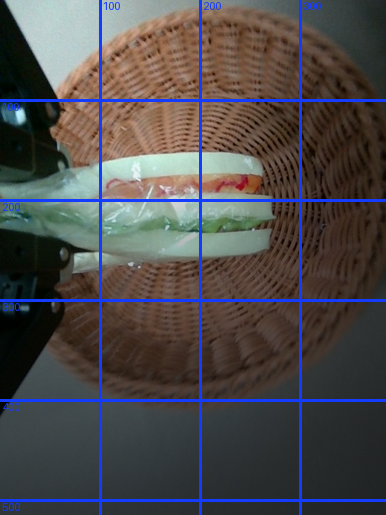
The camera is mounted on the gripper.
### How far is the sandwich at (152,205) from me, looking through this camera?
around 131 mm

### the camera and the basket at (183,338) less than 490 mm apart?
yes

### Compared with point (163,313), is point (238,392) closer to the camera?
yes

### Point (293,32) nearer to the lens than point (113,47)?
yes

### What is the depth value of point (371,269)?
around 176 mm

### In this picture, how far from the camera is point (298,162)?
around 238 mm

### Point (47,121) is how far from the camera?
around 110 mm

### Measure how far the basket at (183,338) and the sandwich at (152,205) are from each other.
around 143 mm

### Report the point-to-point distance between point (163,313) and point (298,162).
around 158 mm

